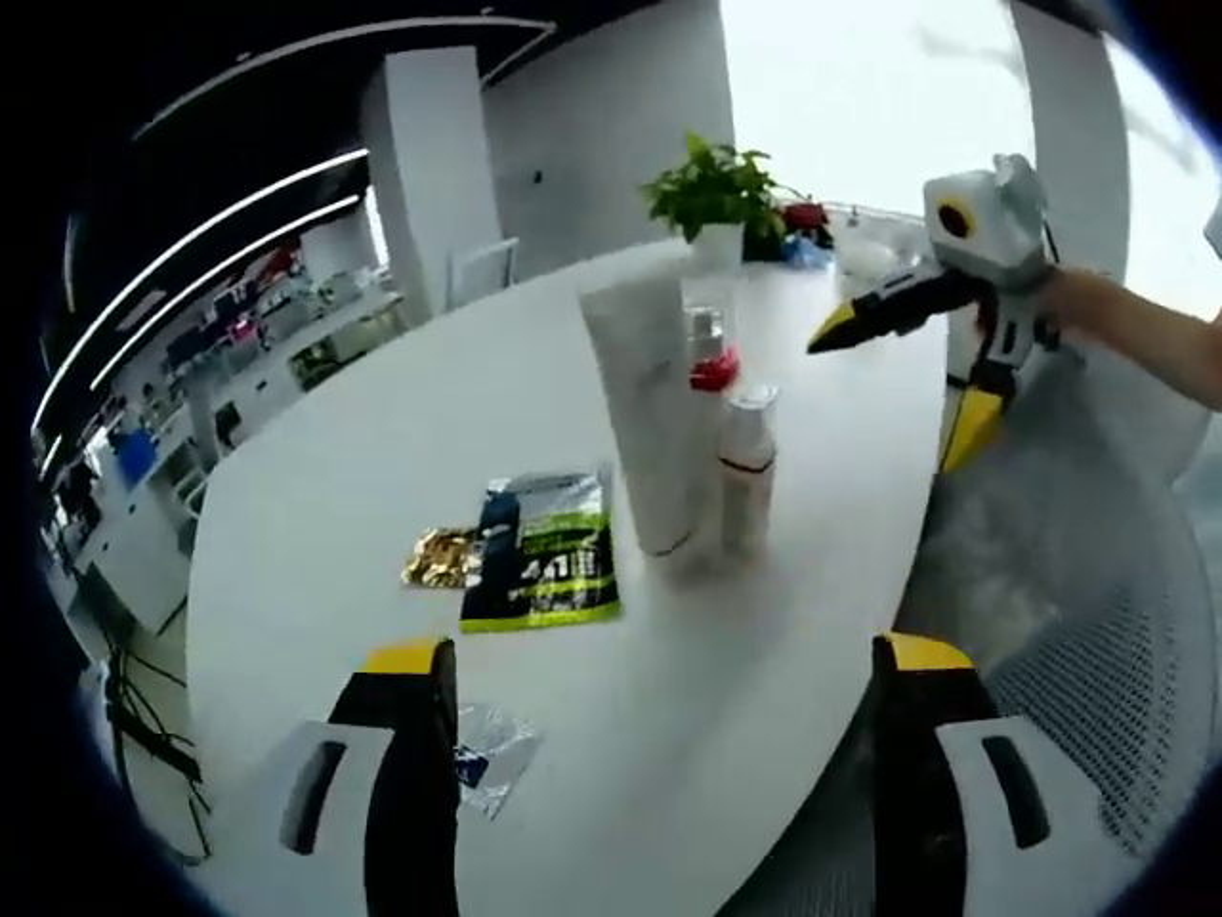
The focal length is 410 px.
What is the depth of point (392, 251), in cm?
208.0
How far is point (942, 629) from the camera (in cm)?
19.9
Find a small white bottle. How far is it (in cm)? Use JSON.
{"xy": [749, 444], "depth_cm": 20.9}
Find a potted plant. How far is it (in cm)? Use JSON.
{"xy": [715, 199], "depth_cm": 80.1}
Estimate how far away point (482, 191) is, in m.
2.14
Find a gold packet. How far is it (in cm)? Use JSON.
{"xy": [443, 554], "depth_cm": 29.7}
